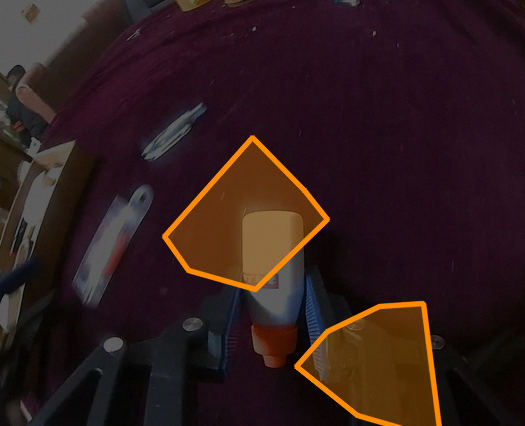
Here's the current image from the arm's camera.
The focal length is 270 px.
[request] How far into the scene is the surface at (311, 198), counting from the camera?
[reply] 14.0 centimeters
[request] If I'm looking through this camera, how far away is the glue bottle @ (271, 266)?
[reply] 10.4 centimeters
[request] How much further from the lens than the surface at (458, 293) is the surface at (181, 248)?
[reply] 6.9 centimeters
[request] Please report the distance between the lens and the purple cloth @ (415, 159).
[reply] 12.5 centimeters
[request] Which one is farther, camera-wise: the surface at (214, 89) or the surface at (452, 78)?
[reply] the surface at (214, 89)
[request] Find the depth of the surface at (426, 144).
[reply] 12.5 centimeters
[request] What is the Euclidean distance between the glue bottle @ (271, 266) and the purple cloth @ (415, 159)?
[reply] 9.5 centimeters
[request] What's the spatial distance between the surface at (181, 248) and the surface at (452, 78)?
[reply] 21.6 centimeters
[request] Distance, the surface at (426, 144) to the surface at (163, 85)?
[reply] 27.2 centimeters
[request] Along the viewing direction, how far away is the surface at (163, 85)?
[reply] 26.6 centimeters
